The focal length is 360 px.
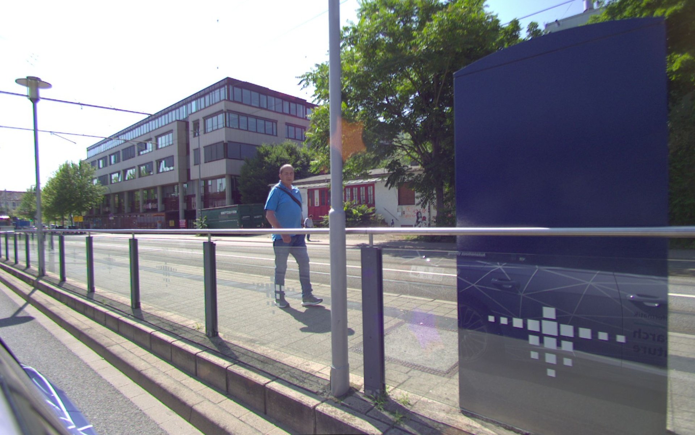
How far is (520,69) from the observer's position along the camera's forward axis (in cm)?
180

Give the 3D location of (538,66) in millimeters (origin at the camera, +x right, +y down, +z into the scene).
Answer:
(938, -692, 1725)

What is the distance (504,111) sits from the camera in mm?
1850

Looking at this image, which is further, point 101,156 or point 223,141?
point 101,156

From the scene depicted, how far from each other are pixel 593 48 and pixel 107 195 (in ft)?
276

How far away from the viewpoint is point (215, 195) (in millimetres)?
45526

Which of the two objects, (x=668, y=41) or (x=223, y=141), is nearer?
(x=668, y=41)

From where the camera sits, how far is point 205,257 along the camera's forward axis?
1277cm

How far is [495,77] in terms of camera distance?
187 centimetres

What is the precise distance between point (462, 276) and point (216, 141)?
4052 centimetres

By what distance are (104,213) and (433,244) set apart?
80.3 m

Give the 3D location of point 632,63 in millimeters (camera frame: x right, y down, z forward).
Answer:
(1215, -621, 1511)

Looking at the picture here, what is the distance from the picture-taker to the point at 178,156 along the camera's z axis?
50.0 m

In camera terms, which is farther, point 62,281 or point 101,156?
point 101,156

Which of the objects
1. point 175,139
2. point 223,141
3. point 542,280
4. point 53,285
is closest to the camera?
point 542,280

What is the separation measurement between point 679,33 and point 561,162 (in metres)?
0.59

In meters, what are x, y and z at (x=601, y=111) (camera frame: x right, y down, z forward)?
(1.14, -0.45, 1.58)

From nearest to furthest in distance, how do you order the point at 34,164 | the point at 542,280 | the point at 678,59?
the point at 678,59 < the point at 542,280 < the point at 34,164

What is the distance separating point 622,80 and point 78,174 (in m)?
75.1

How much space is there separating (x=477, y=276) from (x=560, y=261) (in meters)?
3.37

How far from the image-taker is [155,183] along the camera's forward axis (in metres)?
55.2

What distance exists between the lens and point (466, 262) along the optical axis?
9335 mm

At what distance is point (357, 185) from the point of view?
2806 cm
